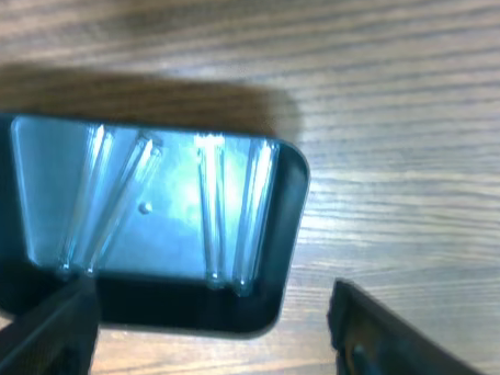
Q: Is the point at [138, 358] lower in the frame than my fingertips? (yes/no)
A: Yes
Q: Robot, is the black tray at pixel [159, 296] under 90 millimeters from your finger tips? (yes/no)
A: No
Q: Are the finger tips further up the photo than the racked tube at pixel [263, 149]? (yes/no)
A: No
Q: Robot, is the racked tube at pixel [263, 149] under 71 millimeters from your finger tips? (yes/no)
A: No
